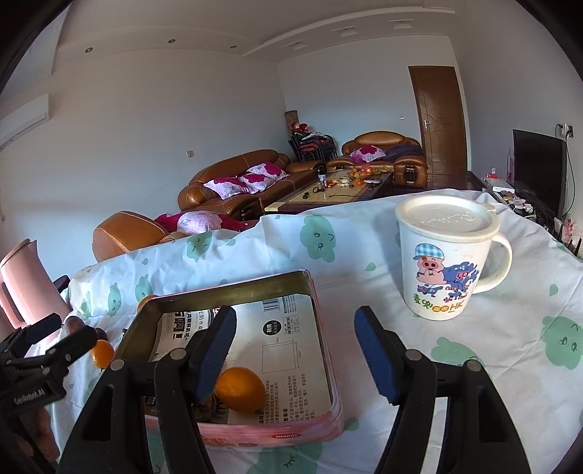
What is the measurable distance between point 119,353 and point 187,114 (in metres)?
3.17

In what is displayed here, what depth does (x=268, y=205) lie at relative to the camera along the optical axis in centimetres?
240.0

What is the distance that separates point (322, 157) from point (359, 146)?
0.70m

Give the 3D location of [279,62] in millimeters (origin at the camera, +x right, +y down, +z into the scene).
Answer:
(-305, -3976, 3463)

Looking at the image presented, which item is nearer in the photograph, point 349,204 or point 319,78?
point 349,204

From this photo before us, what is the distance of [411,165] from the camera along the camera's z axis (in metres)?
2.64

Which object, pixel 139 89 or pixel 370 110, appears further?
pixel 370 110

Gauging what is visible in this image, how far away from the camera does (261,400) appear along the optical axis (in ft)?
0.42

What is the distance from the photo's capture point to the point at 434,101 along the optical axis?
2.68 meters

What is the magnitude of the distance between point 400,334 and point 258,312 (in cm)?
14.8

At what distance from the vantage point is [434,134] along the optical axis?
3012 millimetres

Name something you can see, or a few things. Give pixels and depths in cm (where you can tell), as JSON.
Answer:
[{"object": "lidded white pig mug", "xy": [446, 255], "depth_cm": 13.6}, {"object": "tin box", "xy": [321, 328]}]

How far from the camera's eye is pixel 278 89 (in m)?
3.75

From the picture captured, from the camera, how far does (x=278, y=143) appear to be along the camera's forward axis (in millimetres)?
3891

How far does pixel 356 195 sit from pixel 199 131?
2.35 m

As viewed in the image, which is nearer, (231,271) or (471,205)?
(471,205)

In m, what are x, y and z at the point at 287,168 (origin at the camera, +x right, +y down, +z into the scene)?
(-0.109, -1.330, 3.431)

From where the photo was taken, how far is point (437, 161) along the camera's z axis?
3.23 meters
